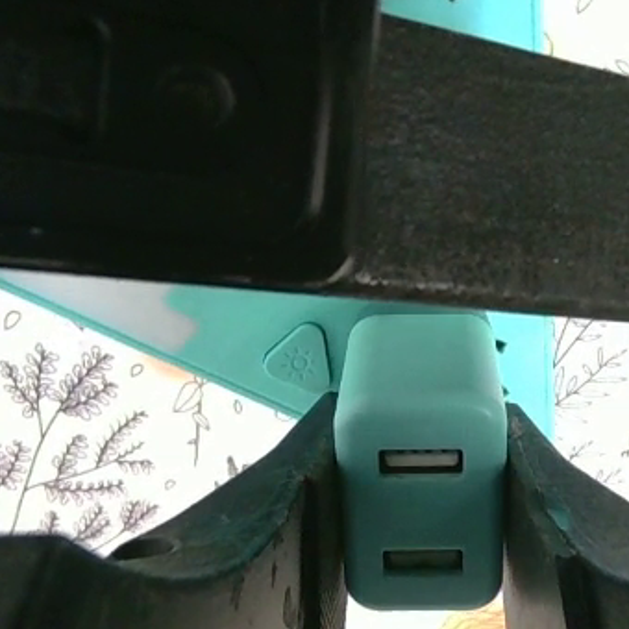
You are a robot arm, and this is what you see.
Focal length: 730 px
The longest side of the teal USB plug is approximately 4.9 cm.
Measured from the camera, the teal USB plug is 10.6 cm away.
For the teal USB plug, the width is 2.5 cm.
